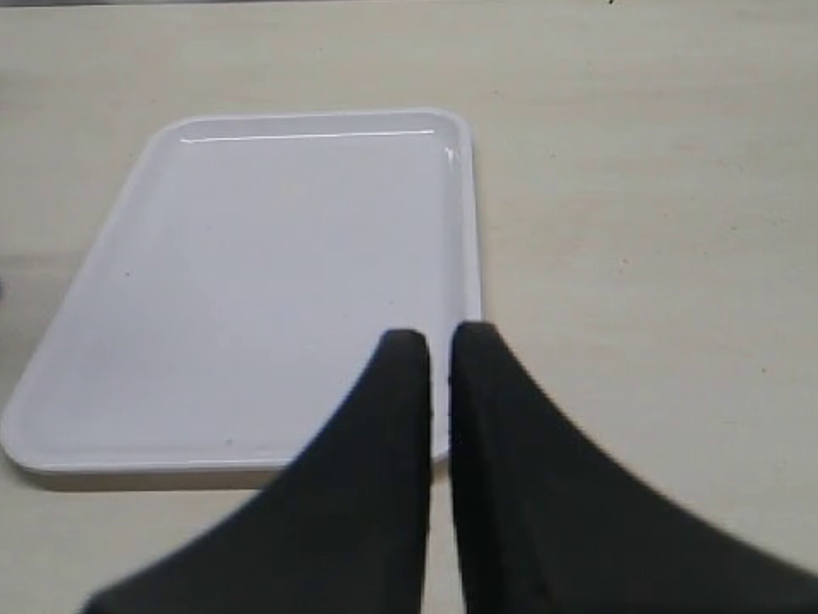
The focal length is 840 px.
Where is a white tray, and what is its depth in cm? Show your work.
Position in the image: (264, 243)
Edge pixels: (65, 300), (479, 284)
Size in pixels = sqrt((479 - 65)^2 + (300 - 284)^2) = 414 px
Real size: about 19.4 cm
Distance = focal length * real size / size in pixels = 840 * 19.4 / 414 = 39.4 cm
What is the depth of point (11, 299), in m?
0.408
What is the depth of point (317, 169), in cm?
48.8
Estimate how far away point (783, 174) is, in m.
0.469
